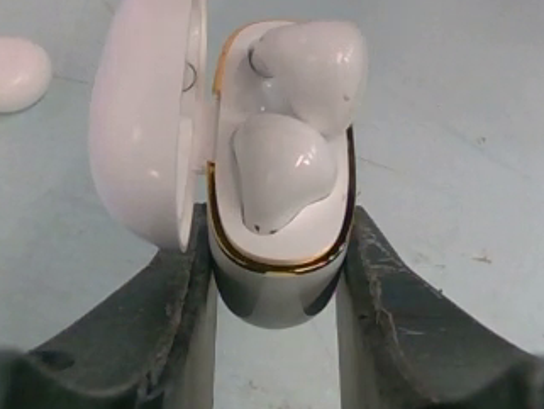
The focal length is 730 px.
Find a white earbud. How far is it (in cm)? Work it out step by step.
Position in the image: (285, 165)
Endpoints: (277, 114), (293, 218)
Size in the image = sqrt((293 - 277)**2 + (218 - 114)**2) = 105 px
Physical size ~ 1.6 cm
Depth = focal length * physical size / size in the image = 730 * 1.6 / 105 = 11.1 cm
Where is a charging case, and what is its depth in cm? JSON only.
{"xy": [165, 112], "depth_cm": 10.0}
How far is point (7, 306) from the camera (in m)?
0.290
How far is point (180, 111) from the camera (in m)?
0.100
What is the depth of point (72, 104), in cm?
35.0
